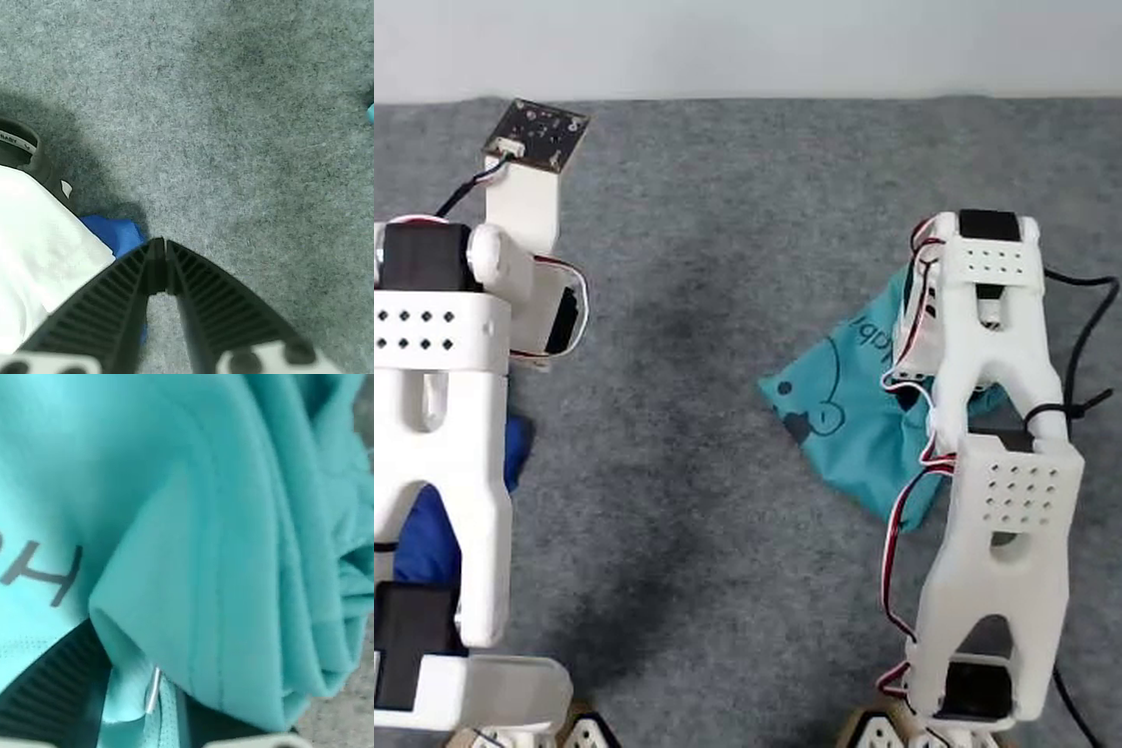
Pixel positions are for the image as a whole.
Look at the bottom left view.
how much deeper in the frame is the spot at (348, 728) than the spot at (35, 686)
In metres, please. No need to be exact. 0.09 m.
Range to the spot at (262, 746)? In metres, please. No need to be exact. 0.07 m.
Would the spot at (213, 709) be more than 0.041 m from the camera in this shot? Yep.
The spot at (93, 679) vs the spot at (16, 742), which is nearer the lens? The spot at (16, 742).
How far off is the spot at (83, 688) from whoever took this picture? In metres, please. No need to be exact. 0.10 m.
